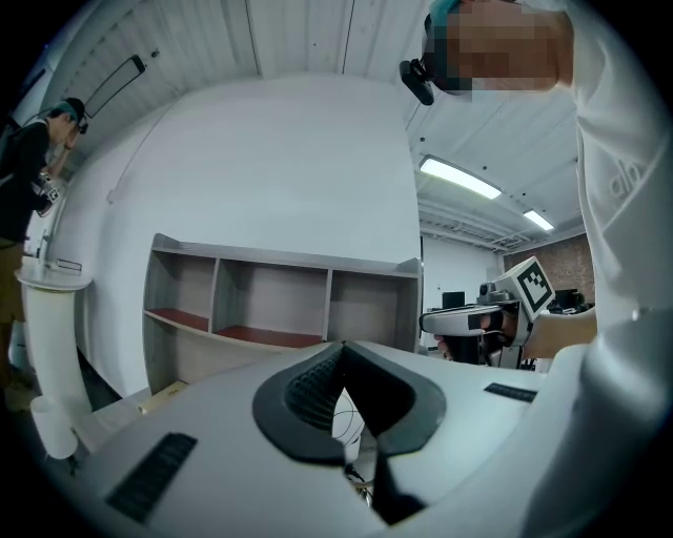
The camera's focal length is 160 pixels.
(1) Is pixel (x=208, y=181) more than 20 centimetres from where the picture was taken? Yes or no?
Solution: Yes.
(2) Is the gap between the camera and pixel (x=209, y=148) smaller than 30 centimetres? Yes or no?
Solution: No.
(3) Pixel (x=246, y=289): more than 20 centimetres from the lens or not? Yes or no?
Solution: Yes.
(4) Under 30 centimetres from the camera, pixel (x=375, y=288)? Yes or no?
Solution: No.
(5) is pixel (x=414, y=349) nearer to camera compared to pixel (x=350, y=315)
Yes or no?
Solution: Yes.
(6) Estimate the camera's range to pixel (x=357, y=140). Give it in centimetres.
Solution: 69.1
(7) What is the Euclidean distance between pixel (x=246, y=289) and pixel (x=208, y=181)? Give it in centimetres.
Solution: 57.0
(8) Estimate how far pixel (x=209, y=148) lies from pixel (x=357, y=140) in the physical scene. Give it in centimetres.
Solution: 80.2
